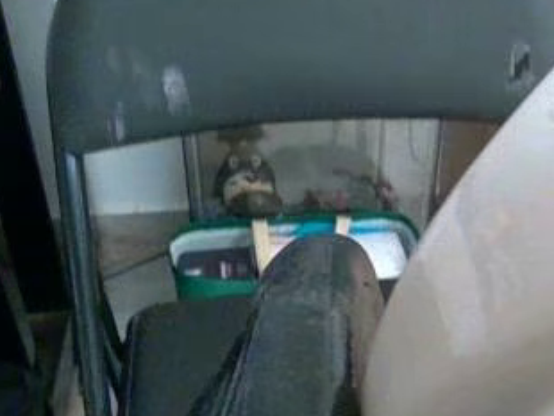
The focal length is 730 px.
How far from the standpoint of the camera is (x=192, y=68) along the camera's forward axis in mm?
594

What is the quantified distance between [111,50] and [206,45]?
7.3 cm

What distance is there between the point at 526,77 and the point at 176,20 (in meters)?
0.302

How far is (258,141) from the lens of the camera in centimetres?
134.5

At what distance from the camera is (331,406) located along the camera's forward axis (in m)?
0.060

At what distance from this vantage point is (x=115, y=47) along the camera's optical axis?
22.96 inches

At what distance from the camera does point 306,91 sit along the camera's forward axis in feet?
1.997

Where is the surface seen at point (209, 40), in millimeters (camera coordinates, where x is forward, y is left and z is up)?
(595, 51, 133)

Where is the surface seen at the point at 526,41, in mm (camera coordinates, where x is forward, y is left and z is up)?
(621, -221, 146)

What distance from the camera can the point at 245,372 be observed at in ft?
0.209

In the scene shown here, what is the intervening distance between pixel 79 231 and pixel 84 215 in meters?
0.014

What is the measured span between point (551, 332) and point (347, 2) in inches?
22.83

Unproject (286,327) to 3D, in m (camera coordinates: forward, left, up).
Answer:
(0.068, -0.001, -0.011)

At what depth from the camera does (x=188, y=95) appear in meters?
0.595

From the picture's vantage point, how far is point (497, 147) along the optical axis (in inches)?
2.57

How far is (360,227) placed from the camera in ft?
3.638
